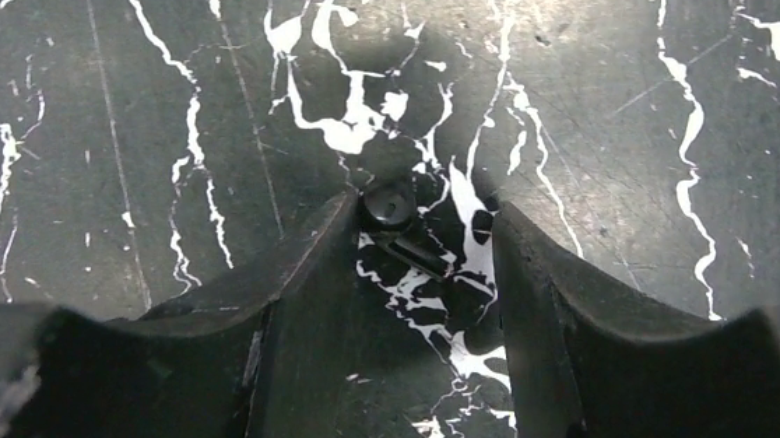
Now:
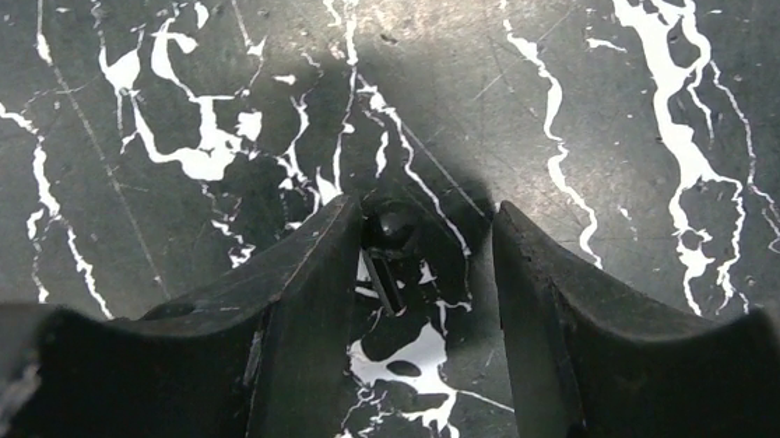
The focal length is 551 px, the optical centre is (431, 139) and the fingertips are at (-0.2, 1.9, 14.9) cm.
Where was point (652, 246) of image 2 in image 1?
[766, 286]
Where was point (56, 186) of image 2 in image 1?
[204, 137]
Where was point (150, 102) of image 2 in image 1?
[304, 69]
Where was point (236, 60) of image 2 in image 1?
[393, 40]
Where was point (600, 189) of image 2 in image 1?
[724, 220]
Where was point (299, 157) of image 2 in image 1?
[437, 143]
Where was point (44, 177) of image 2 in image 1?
[194, 126]
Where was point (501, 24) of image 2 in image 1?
[655, 41]
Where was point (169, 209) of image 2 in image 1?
[305, 175]
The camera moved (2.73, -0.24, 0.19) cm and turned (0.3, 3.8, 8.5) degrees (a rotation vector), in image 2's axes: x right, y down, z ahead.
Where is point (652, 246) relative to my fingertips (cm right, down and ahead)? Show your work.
Same point in image 1: (766, 286)
Lens distortion: small
Corrected for the turn = (766, 286) rotated by (-0.3, -3.8, -8.5) degrees = (736, 237)
Disparity in x = 736 - 652 = 84 px
Pixels from centre = 736 - 431 = 305 px
Depth = (focal length × move right - pixels from centre × move ahead) / disparity = (551 × 2.73 - 305 × 0.19) / 84 = (1504.23 - 57.95) / 84 = 1446.28 / 84 = 17.2 cm
Right of the camera = (x - centre x) × depth / focal length = (652 - 431) × 17.2 / 551 = 6.9 cm
Down from the camera = (y - centre y) × depth / focal length = (246 - 139) × 17.2 / 551 = 3.3 cm
From the fingertips = (right, down, depth) - fingertips = (6.9, 3.3, 17.2) - (-0.2, 1.9, 14.9) = (7.1, 1.4, 2.3) cm
Between the fingers? no
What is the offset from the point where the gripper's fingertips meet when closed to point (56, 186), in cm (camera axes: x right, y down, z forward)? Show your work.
Same point in image 1: (204, 137)
Lens distortion: small
Corrected for the turn = (204, 137) rotated by (-0.3, -3.8, -8.5) degrees = (163, 177)
Disparity in x = 163 - 56 = 107 px
Pixels from centre = 163 - 431 = -268 px
Depth = (focal length × move right - pixels from centre × move ahead) / disparity = (551 × 2.73 - (-268) × 0.19) / 107 = (1504.23 - (-50.92)) / 107 = 1555.15 / 107 = 14.5 cm
Right of the camera = (x - centre x) × depth / focal length = (56 - 431) × 14.5 / 551 = -9.9 cm
Down from the camera = (y - centre y) × depth / focal length = (186 - 139) × 14.5 / 551 = 1.2 cm
From the fingertips = (right, down, depth) - fingertips = (-9.9, 1.2, 14.5) - (-0.2, 1.9, 14.9) = (-9.7, -0.7, -0.4) cm
Between the fingers? no
